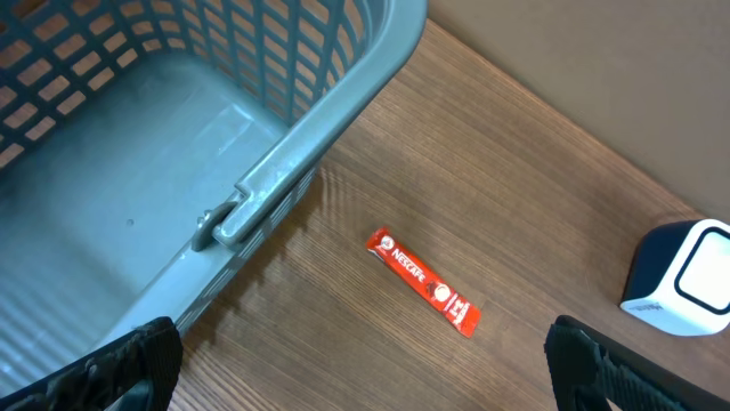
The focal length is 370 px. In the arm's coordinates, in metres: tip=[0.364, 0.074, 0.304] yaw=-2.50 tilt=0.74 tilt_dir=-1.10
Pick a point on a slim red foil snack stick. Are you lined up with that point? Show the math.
Slim red foil snack stick: at (462, 314)
Going straight down, the gripper lands at: (318, 316)
Error right in the picture ≈ 0.162 m
Error up in the picture ≈ 0.004 m
Picture right, in the arm's axes = (cos(yaw), sin(yaw)) = (cos(-2.50), sin(-2.50)) = (-0.801, -0.598)
Picture up, in the arm's axes = (-sin(yaw), cos(yaw)) = (0.598, -0.801)
Move = error right × picture right + error up × picture up = 0.162 × (-0.801, -0.598) + 0.004 × (0.598, -0.801) = (-0.127, -0.100) m
Goal = tip + move = (0.364, 0.074) + (-0.127, -0.100) = (0.237, -0.026) m
Distance to move = √((-0.127)² + (-0.100)²) = 0.162 m
Lined up (within 0.02 m)? 0.162 ≥ 0.02, so no
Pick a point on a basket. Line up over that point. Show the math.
Basket: at (180, 102)
Going straight down, the gripper lands at: (318, 316)
Error right in the picture ≈ -0.165 m
Error up in the picture ≈ 0.230 m
Picture right, in the arm's axes = (cos(yaw), sin(yaw)) = (cos(-2.50), sin(-2.50)) = (-0.801, -0.598)
Picture up, in the arm's axes = (-sin(yaw), cos(yaw)) = (0.598, -0.801)
Move = error right × picture right + error up × picture up = -0.165 × (-0.801, -0.598) + 0.230 × (0.598, -0.801) = (0.270, -0.086) m
Goal = tip + move = (0.364, 0.074) + (0.270, -0.086) = (0.634, -0.012) m
Distance to move = √(0.270² + (-0.086)²) = 0.283 m
Lined up already (within 0.02 m)? 0.283 ≥ 0.02, so no
